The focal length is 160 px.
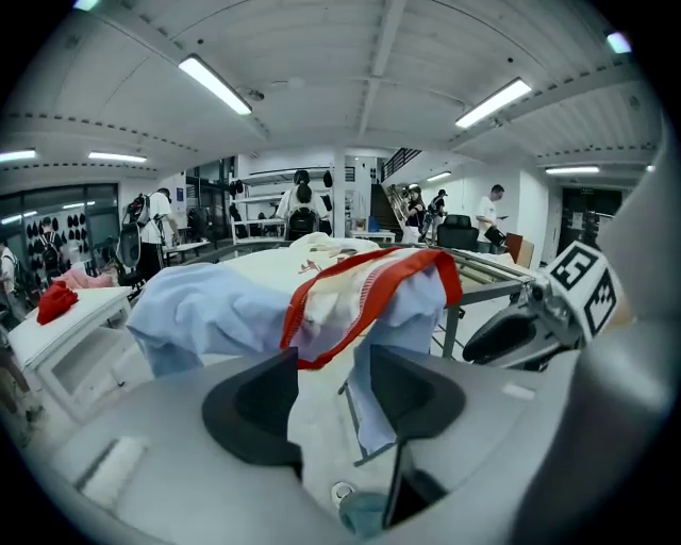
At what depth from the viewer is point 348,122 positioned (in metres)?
2.46

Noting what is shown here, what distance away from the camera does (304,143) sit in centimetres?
280.1

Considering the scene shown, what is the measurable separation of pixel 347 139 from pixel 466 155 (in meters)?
2.80

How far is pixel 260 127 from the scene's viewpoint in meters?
2.30

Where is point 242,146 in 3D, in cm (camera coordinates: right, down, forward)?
(-204.6, -271.4, 276.4)

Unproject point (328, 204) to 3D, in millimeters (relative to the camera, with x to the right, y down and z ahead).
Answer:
(-104, -1098, 2665)

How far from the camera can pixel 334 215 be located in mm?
3198

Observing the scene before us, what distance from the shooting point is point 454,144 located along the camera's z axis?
2.38 metres

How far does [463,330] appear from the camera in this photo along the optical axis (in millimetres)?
1308

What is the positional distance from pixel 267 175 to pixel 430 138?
3482 millimetres

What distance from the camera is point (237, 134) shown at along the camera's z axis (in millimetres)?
2400

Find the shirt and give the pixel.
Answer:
[318, 286]

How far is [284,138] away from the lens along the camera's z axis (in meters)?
2.75
